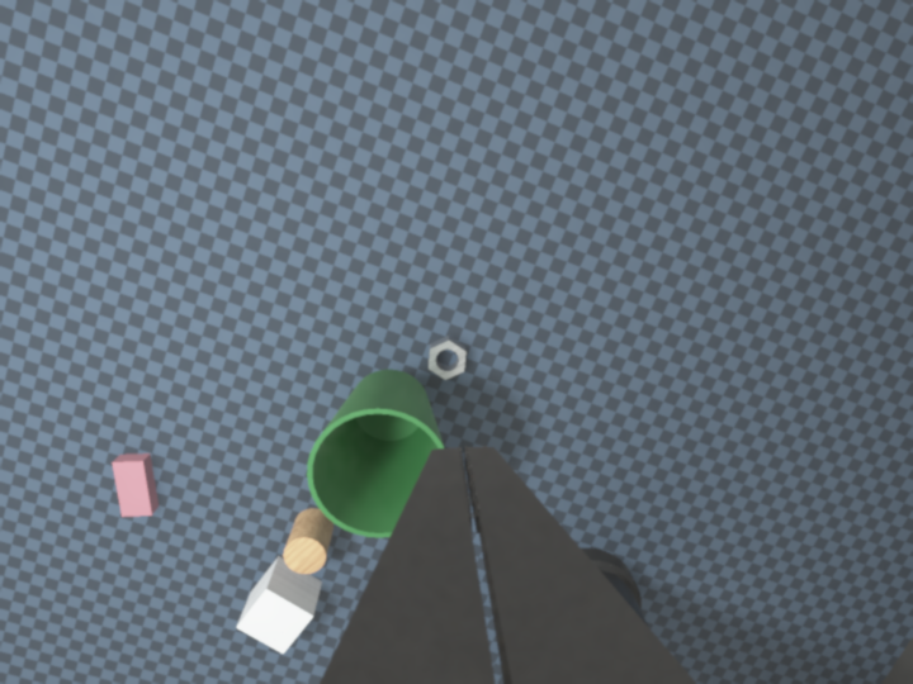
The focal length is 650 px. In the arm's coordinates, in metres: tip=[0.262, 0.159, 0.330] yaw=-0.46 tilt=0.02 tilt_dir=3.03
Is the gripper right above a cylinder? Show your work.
Cylinder: at (308, 541)
Spot straight below the gripper: (441, 265)
Error right in the image ≈ -0.101 m
Error up in the image ≈ -0.193 m
Image right, in the arm's axes = (cos(yaw), sin(yaw)) = (cos(-0.46), sin(-0.46)) = (0.896, -0.444)
Image up, in the arm's axes = (-sin(yaw), cos(yaw)) = (0.444, 0.896)
Move = error right · image right + error up · image up = -0.101 · (0.896, -0.444) + (-0.193) · (0.444, 0.896) = (-0.176, -0.128) m
Goal = tip + move = (0.262, 0.159) + (-0.176, -0.128) = (0.086, 0.031) m
Distance to move = √((-0.176)² + (-0.128)²) = 0.218 m
Lined up (within 0.02 m)? 0.218 ≥ 0.02, so no
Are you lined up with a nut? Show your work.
Nut: at (448, 369)
Spot straight below the gripper: (441, 265)
Error right in the image ≈ 0.002 m
Error up in the image ≈ -0.075 m
Image right, in the arm's axes = (cos(yaw), sin(yaw)) = (cos(-0.46), sin(-0.46)) = (0.896, -0.444)
Image up, in the arm's axes = (-sin(yaw), cos(yaw)) = (0.444, 0.896)
Move = error right · image right + error up · image up = 0.002 · (0.896, -0.444) + (-0.075) · (0.444, 0.896) = (-0.032, -0.068) m
Goal = tip + move = (0.262, 0.159) + (-0.032, -0.068) = (0.230, 0.091) m
Distance to move = √((-0.032)² + (-0.068)²) = 0.075 m
Lined up (within 0.02 m)? 0.075 ≥ 0.02, so no
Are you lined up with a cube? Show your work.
Cube: at (280, 606)
Spot straight below the gripper: (441, 265)
Error right in the image ≈ -0.126 m
Error up in the image ≈ -0.246 m
Image right, in the arm's axes = (cos(yaw), sin(yaw)) = (cos(-0.46), sin(-0.46)) = (0.896, -0.444)
Image up, in the arm's axes = (-sin(yaw), cos(yaw)) = (0.444, 0.896)
Move = error right · image right + error up · image up = -0.126 · (0.896, -0.444) + (-0.246) · (0.444, 0.896) = (-0.222, -0.164) m
Goal = tip + move = (0.262, 0.159) + (-0.222, -0.164) = (0.040, -0.005) m
Distance to move = √((-0.222)² + (-0.164)²) = 0.276 m
Lined up (within 0.02 m)? 0.276 ≥ 0.02, so no
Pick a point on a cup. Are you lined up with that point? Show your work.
Cup: at (373, 454)
Spot straight below the gripper: (441, 265)
Error right in the image ≈ -0.053 m
Error up in the image ≈ -0.132 m
Image right, in the arm's axes = (cos(yaw), sin(yaw)) = (cos(-0.46), sin(-0.46)) = (0.896, -0.444)
Image up, in the arm's axes = (-sin(yaw), cos(yaw)) = (0.444, 0.896)
Move = error right · image right + error up · image up = -0.053 · (0.896, -0.444) + (-0.132) · (0.444, 0.896) = (-0.106, -0.095) m
Goal = tip + move = (0.262, 0.159) + (-0.106, -0.095) = (0.156, 0.064) m
Distance to move = √((-0.106)² + (-0.095)²) = 0.142 m
Lined up (within 0.02 m)? 0.142 ≥ 0.02, so no
